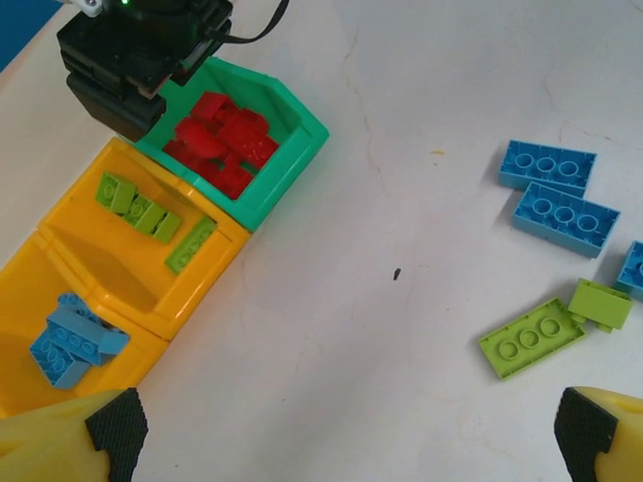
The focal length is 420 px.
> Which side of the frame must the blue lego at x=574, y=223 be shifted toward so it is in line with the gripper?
left
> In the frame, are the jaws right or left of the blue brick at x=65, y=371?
right
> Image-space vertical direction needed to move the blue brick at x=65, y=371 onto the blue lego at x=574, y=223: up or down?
up
